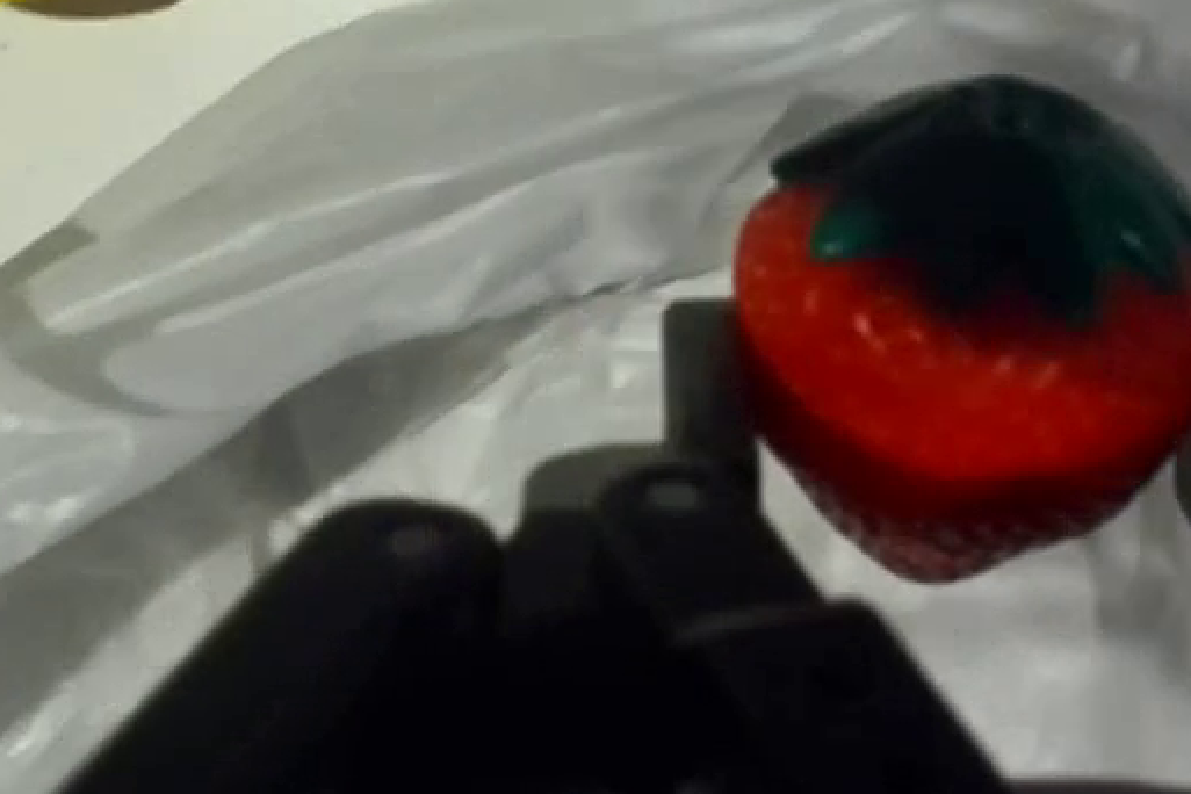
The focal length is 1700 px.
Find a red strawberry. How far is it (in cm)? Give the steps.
Position in the image: (978, 349)
Edges: (898, 96), (1064, 540)
Apparent size = √((1064 − 898)² + (540 − 96)²) = 474 px
Actual size ≈ 4.6 cm
Depth = focal length × actual size ÷ apparent size = 1700 × 4.6 ÷ 474 = 16.5 cm
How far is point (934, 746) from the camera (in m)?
0.091
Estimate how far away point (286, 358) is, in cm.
22.6
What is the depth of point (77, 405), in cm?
21.8
